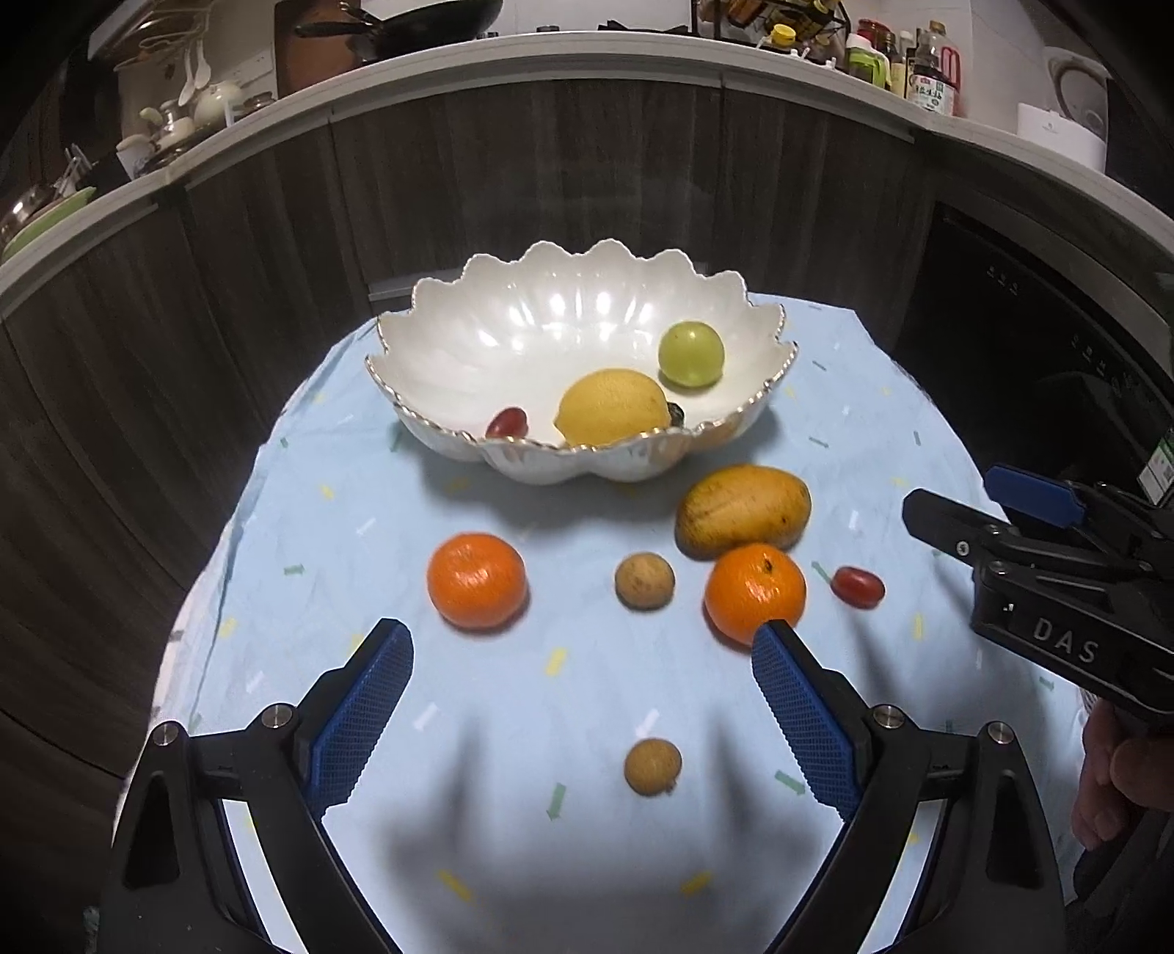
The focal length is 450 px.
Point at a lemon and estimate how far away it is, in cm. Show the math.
Pixel: (609, 405)
Edge pixels: (555, 421), (662, 390)
Size in the image = √((662 − 555)² + (421 − 390)²) = 111 px
True size ≈ 6.1 cm
Depth = focal length × true size ÷ size in the image = 450 × 6.1 ÷ 111 = 24.7 cm
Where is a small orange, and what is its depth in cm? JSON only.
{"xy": [756, 584], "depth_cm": 17.8}
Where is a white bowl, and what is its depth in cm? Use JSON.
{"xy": [483, 343], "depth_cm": 35.1}
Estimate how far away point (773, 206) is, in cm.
56.2
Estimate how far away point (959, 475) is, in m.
0.249
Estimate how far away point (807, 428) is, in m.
0.295
